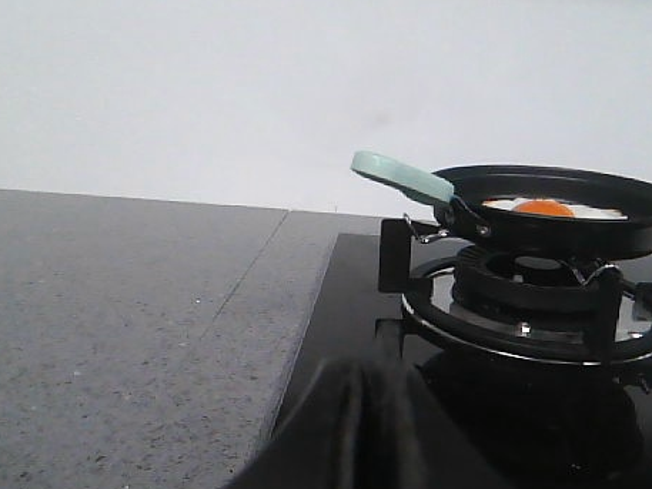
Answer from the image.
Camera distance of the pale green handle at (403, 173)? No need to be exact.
35 cm.

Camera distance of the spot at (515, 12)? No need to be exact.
66 cm.

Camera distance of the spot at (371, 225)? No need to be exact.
70 cm.

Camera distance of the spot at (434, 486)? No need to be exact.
7 cm.

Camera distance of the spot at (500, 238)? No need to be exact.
39 cm.

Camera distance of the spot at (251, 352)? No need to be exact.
41 cm.

